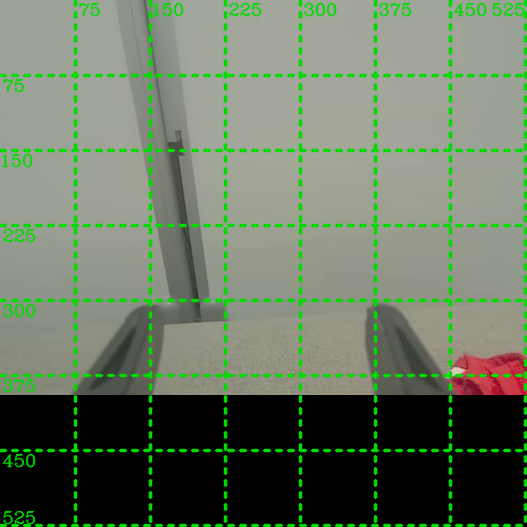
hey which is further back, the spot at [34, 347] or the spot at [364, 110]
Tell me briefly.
The spot at [364, 110], by depth.
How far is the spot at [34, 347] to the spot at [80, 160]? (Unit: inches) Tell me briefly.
Approximately 14.3 in.
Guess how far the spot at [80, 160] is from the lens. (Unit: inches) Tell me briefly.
29.6 in or so.
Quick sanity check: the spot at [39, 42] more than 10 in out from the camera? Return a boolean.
true
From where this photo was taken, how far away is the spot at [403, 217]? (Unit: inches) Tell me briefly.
Roughly 30.2 in from the viewpoint.
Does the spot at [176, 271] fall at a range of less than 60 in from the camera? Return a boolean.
true
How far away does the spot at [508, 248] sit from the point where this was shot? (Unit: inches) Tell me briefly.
I'd say 30.6 in.
